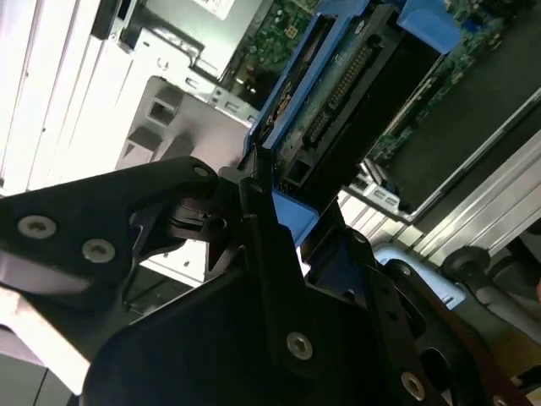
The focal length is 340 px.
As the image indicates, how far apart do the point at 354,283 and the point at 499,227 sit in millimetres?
593

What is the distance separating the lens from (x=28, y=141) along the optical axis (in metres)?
0.492

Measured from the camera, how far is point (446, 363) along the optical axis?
90mm

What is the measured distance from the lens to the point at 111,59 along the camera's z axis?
43.1cm

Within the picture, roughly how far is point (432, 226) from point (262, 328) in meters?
0.328

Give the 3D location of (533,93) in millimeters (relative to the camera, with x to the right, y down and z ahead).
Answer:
(227, -93, 284)

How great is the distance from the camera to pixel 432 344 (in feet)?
0.307

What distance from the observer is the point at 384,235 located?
0.576m

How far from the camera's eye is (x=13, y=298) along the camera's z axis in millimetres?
62

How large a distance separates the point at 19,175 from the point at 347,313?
60.4cm

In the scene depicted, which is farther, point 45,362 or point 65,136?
point 65,136

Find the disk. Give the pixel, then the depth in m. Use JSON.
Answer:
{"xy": [338, 111], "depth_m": 0.119}

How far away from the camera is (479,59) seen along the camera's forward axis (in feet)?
1.324

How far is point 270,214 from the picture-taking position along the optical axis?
0.099 metres

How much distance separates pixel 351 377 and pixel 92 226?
63mm

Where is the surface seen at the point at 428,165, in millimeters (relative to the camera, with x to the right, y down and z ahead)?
(181, -41, 379)

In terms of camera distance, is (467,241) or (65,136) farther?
(467,241)

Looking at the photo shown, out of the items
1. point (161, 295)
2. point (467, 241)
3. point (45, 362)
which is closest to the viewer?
point (45, 362)
